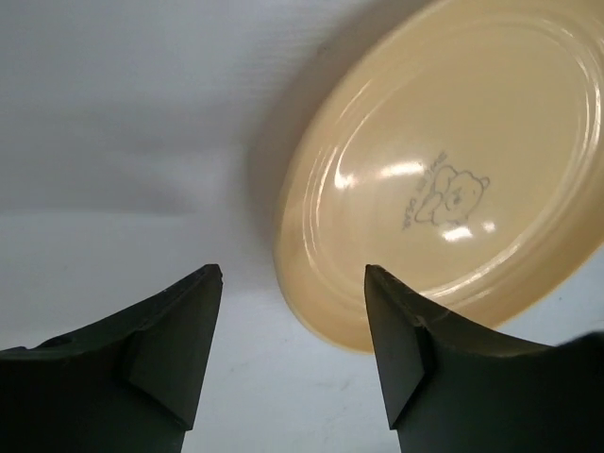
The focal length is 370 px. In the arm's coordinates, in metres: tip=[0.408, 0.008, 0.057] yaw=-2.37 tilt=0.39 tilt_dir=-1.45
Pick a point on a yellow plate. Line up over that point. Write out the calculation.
Yellow plate: at (447, 169)
Where the gripper would land: (280, 243)
Gap right in the picture ≈ 0.089 m
Gap up in the picture ≈ 0.020 m
Picture right, in the arm's axes = (cos(yaw), sin(yaw)) = (cos(-2.37), sin(-2.37)) = (-0.717, -0.697)
Picture up, in the arm's axes = (-sin(yaw), cos(yaw)) = (0.697, -0.717)
Move = gap right · picture right + gap up · picture up = 0.089 · (-0.717, -0.697) + 0.020 · (0.697, -0.717) = (-0.050, -0.076) m
New position = tip + move = (0.408, 0.008) + (-0.050, -0.076) = (0.358, -0.068) m
Length of the move = √((-0.050)² + (-0.076)²) = 0.091 m
Already lined up (within 0.02 m)? 0.091 ≥ 0.02, so no
